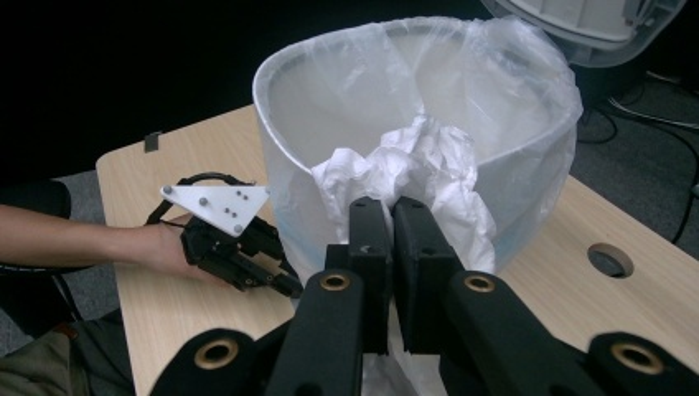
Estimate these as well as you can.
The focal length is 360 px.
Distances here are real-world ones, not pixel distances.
A straight line from point 627,50 to point 607,98 would be 204 cm long.
Straight-line distance, point 391,70 to point 660,160: 178 cm.
Point 323,114 sits 32 cm from the camera.
From the viewpoint of this photo, point 663,127 is 167 cm away.
The image puts point 391,70 at a depth of 31 cm.
From the look of it, point 607,98 is 182 cm from the camera.
Between point 660,160 and point 627,50, the lens is nearest to point 627,50.
